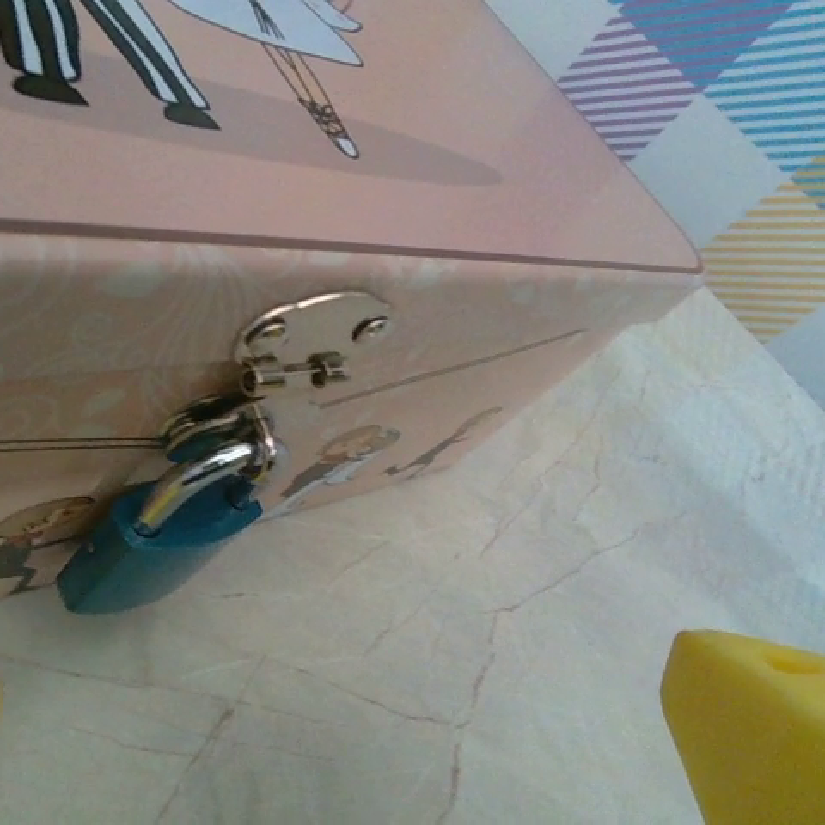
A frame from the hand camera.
Q: To centre the padlock at (162, 547) in the shot, which way should the camera pan, right or left?
A: Left
Q: Sorting the image centre and the padlock at (162, 547) by x descending, which comes first, the object or the centre?
A: The centre
